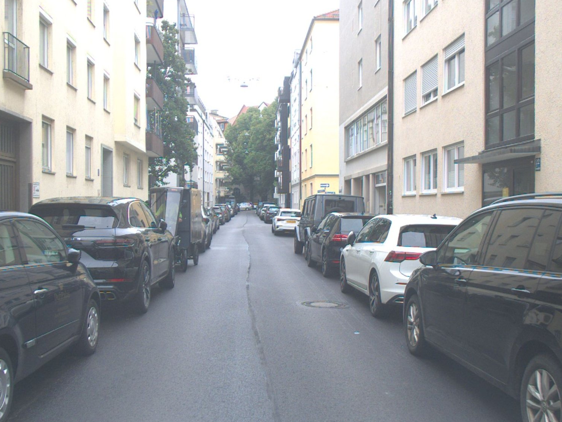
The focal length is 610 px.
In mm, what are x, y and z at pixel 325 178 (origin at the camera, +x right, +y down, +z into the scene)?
(3835, -2599, 52231)

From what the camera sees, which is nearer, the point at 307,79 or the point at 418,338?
the point at 418,338

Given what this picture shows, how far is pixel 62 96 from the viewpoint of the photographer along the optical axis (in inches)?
739

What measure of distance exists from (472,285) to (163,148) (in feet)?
108

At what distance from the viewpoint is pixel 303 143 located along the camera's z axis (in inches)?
2454

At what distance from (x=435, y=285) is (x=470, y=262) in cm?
41

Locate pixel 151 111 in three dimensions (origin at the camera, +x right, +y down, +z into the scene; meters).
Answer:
(-8.13, -5.93, 37.90)

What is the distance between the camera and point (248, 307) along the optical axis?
9315 mm

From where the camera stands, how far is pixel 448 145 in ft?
60.0

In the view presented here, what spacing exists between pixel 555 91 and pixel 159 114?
29632mm

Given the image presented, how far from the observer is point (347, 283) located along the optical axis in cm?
1147

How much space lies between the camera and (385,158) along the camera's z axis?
25.8 m

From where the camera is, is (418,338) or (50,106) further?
(50,106)

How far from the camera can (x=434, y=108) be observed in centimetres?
1928

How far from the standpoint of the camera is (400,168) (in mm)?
23355

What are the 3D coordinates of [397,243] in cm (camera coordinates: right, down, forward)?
(164, 44, 868)

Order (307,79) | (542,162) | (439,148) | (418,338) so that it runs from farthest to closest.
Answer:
(307,79), (439,148), (542,162), (418,338)

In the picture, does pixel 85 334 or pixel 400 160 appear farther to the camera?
pixel 400 160

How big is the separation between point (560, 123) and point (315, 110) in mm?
41079

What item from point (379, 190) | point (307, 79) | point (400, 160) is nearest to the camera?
point (400, 160)

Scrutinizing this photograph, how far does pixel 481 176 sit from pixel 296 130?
54846 mm

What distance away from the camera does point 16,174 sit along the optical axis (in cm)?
1591

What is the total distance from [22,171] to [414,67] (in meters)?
13.3
